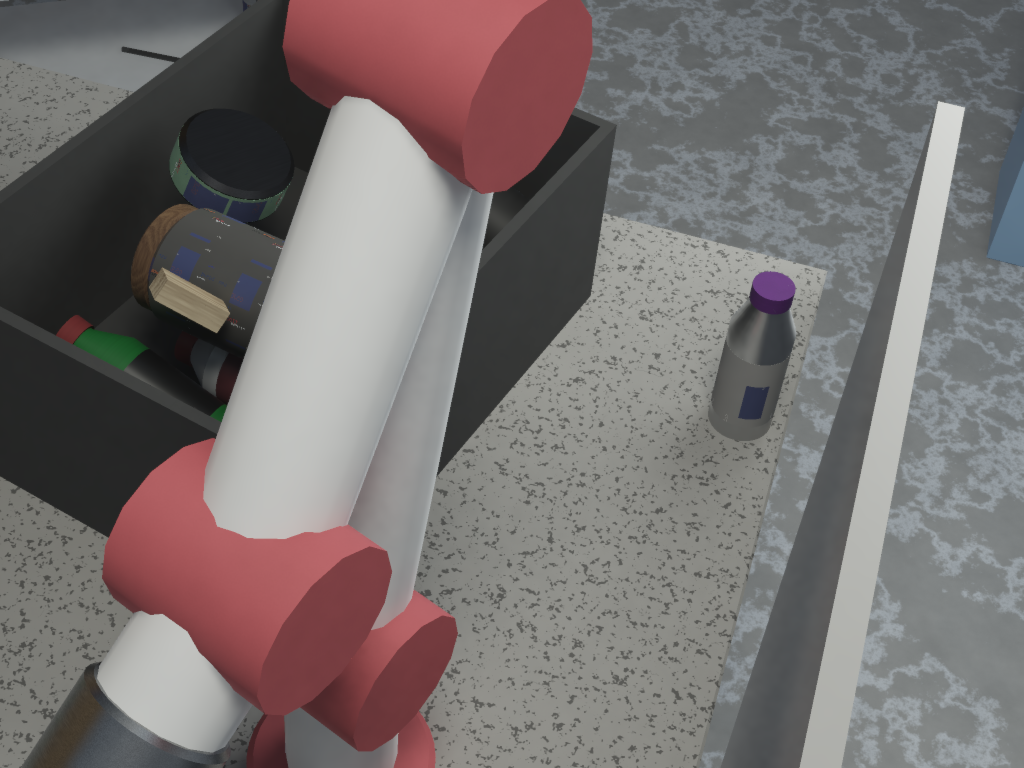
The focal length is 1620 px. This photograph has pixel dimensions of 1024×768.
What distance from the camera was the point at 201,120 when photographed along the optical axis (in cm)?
115.1

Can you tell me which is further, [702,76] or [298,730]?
[702,76]

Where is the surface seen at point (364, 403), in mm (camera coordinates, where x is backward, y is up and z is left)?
(-660, -8, 60)

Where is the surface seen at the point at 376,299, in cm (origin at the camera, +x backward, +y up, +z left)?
(-64.4, 3.4, 5.4)

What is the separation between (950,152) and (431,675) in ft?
1.863

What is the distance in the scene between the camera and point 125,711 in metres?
0.678

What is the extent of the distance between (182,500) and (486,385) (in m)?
0.500

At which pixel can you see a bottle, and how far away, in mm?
(754,360), 1136 mm

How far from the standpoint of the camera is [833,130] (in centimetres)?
281.4

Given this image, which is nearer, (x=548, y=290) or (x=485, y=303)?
(x=485, y=303)

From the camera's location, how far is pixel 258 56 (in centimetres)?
126.2

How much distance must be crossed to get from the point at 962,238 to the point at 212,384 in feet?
5.859

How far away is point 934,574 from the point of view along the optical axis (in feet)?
7.049

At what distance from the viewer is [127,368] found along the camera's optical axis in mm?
1097

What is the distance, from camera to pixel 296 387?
651 mm

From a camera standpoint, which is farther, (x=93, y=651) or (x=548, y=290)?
(x=548, y=290)

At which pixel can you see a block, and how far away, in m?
(189, 300), 1.039 m

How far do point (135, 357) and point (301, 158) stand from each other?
31.9 cm

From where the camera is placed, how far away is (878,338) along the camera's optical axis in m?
1.137
